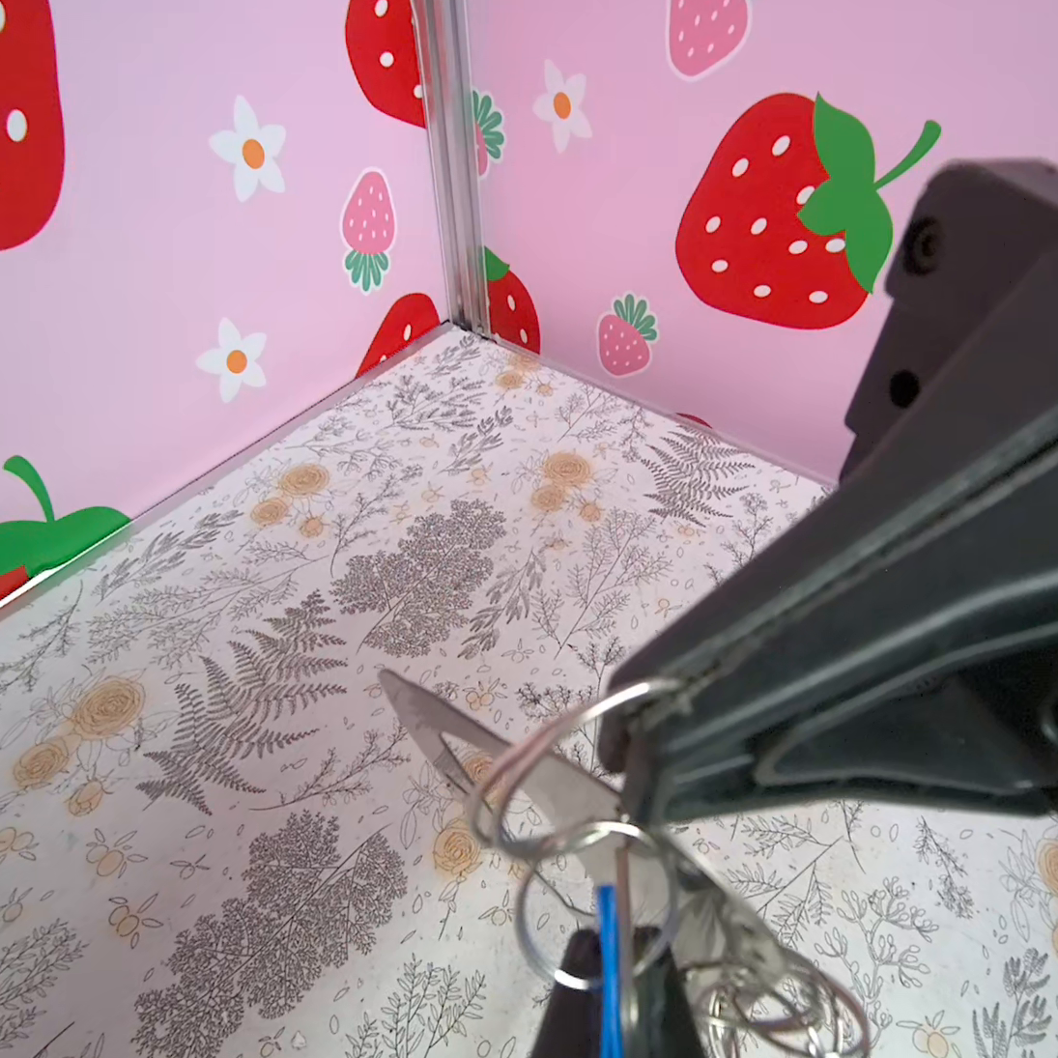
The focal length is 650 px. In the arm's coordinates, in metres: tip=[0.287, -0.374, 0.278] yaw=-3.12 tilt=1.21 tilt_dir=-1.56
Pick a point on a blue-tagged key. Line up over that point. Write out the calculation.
Blue-tagged key: at (612, 985)
Where the gripper would land: below the picture
Gap right in the picture ≈ 0.000 m
Gap up in the picture ≈ -0.005 m (measured in the arm's xy plane; from this camera angle, the point appears above the landing spot)
Picture right, in the arm's axes = (cos(yaw), sin(yaw)) = (cos(-3.12), sin(-3.12)) = (-1.000, -0.022)
Picture up, in the arm's axes = (-sin(yaw), cos(yaw)) = (0.022, -1.000)
Move = gap right * picture right + gap up * picture up = 0.000 * (-1.000, -0.022) + (-0.005) * (0.022, -1.000) = (0.000, 0.005) m
Target = tip + move = (0.287, -0.374) + (0.000, 0.005) = (0.287, -0.369) m
Distance to move = sqrt(0.000^2 + 0.005^2) = 0.005 m
Lined up before moving (within 0.02 m)? 0.005 < 0.02, so yes
